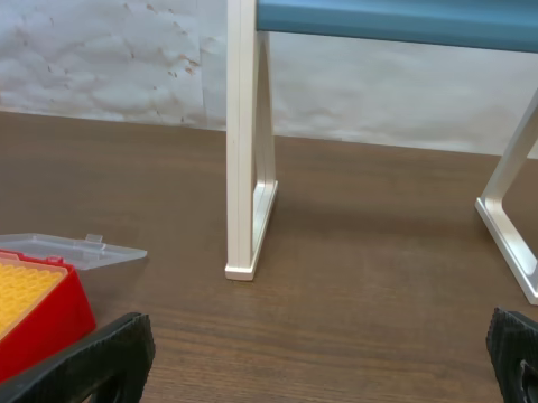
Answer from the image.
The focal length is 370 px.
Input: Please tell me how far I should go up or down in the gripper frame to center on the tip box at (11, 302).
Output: 9.1 centimeters down
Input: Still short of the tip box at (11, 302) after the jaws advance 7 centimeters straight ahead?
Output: yes
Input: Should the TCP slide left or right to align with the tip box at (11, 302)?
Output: left
